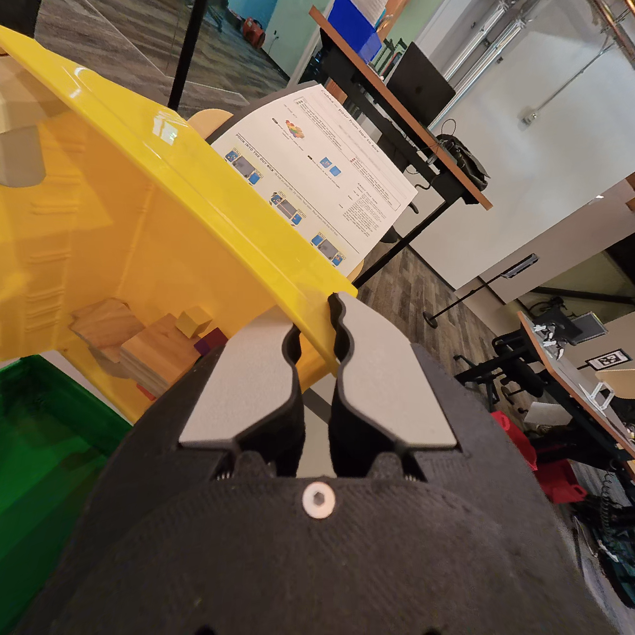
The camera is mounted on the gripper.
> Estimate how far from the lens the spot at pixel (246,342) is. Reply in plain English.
That's 93 millimeters.
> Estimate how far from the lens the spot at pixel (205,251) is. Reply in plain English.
That's 218 millimeters.
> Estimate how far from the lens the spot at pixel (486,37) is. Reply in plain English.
That's 3003 millimeters.
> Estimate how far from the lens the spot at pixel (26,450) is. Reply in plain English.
That's 312 millimeters.
